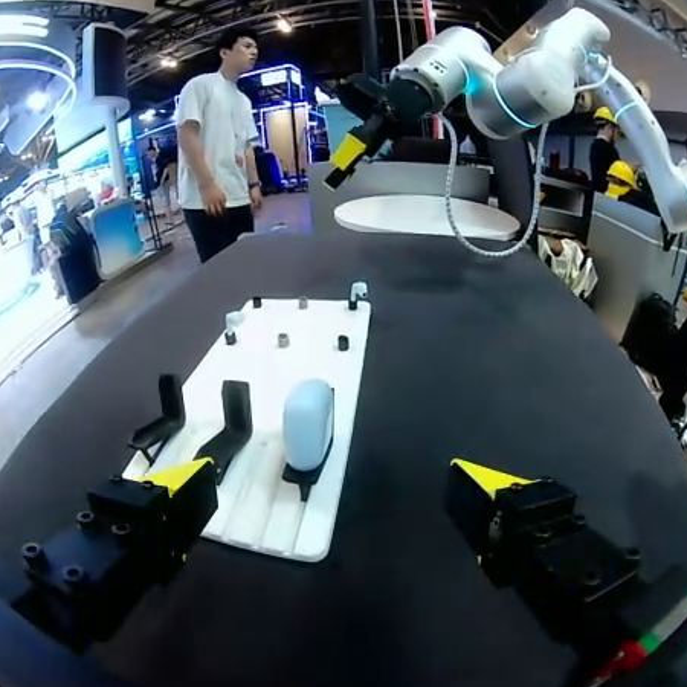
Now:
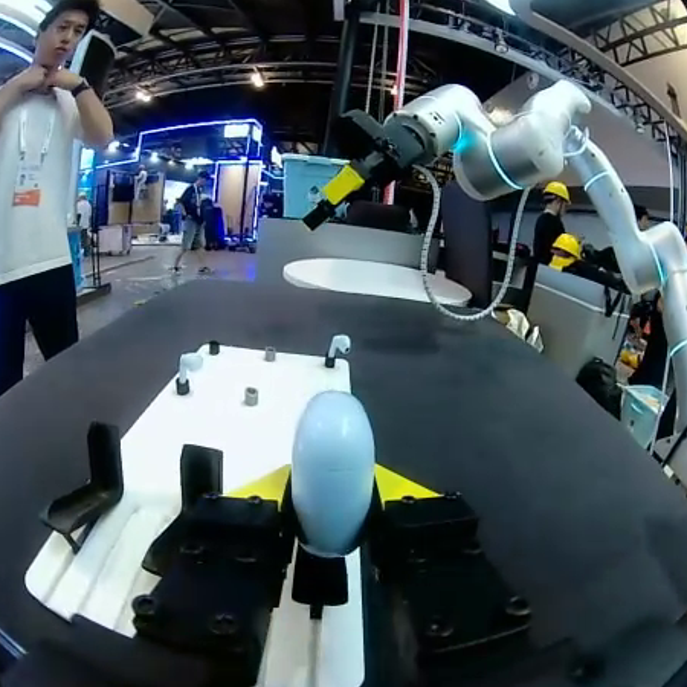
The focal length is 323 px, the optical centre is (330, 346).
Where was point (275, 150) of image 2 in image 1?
[318, 90]
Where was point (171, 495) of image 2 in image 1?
[217, 418]
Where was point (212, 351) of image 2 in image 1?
[255, 305]
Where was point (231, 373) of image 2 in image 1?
[269, 322]
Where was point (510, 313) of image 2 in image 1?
[564, 243]
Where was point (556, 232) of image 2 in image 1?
[609, 159]
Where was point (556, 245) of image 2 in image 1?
[610, 172]
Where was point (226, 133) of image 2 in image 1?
[264, 82]
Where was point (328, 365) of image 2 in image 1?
[352, 308]
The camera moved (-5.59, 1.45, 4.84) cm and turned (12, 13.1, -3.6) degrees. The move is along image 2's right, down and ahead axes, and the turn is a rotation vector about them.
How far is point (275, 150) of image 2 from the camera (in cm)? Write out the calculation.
Same point in image 1: (318, 90)
Lens distortion: too large to triangulate
Depth by eye ≈ 526.7 cm
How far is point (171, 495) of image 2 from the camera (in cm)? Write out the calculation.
Same point in image 1: (217, 418)
Lens distortion: too large to triangulate
Depth by eye ≈ 14.4 cm
